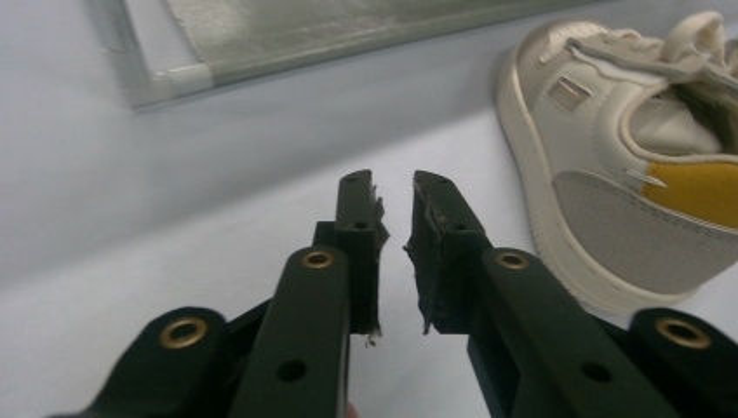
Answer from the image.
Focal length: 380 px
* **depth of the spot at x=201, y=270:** 5.1 inches
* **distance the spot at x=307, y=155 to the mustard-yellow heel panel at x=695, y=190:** 5.3 inches
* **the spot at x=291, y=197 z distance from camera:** 6.0 inches
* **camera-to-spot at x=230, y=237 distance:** 5.5 inches
